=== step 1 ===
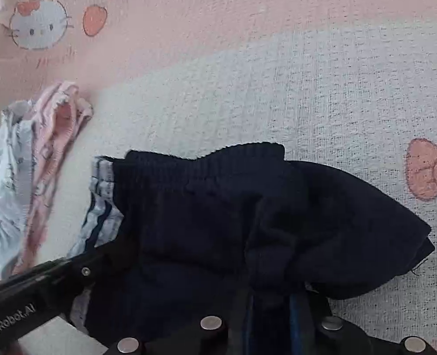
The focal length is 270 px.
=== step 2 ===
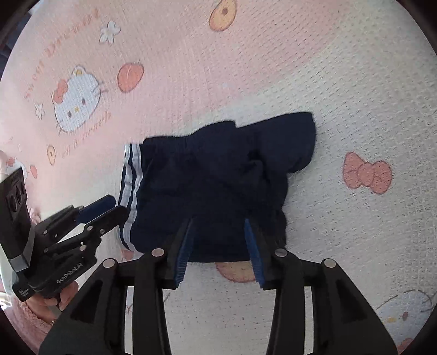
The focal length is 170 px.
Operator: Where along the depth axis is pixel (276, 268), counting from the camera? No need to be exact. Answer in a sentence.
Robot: It's roughly 71 mm from the lens.
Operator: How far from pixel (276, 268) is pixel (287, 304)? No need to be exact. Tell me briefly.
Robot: Approximately 24 mm.
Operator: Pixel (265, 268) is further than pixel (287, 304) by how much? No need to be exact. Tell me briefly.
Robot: Something like 25 mm.
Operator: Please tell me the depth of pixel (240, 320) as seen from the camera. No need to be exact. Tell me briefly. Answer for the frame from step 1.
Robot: Roughly 84 mm.
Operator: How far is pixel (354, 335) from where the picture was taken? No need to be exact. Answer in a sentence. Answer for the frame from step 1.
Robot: I'd say 65 mm.
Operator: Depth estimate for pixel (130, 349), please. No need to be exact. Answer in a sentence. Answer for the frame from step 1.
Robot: It's roughly 70 mm from the lens.
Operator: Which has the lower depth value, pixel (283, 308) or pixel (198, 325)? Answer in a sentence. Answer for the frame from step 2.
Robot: I'd say pixel (283, 308).
